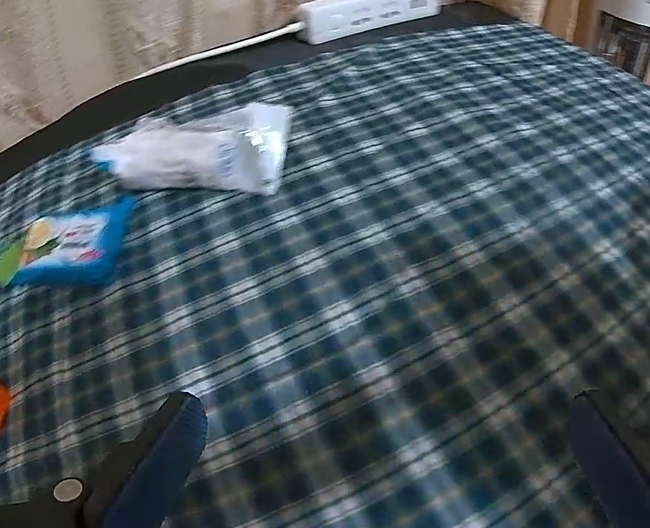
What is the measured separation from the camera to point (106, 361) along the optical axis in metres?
0.211

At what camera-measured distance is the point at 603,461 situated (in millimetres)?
77

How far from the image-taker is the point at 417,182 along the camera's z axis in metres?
0.271

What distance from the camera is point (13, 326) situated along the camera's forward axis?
23.4 cm

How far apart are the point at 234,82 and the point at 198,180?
17.8 centimetres

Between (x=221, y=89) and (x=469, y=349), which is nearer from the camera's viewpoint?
(x=469, y=349)

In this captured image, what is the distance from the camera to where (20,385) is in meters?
0.206

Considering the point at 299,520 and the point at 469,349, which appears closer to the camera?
the point at 299,520

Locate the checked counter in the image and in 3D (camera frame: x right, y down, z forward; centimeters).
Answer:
(387,265), at (3.2, 0.1, 22.9)

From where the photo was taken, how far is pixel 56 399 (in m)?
0.198

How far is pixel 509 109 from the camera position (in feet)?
1.057

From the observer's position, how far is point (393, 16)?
0.468m

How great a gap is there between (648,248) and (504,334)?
0.118 meters

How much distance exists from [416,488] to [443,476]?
0.040 ft

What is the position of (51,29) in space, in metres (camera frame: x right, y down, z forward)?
(-0.286, -0.232, 0.339)

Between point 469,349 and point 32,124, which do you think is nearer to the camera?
point 469,349

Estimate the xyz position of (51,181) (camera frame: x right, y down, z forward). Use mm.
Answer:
(-245, -72, 334)

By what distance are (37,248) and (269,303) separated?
16.8cm
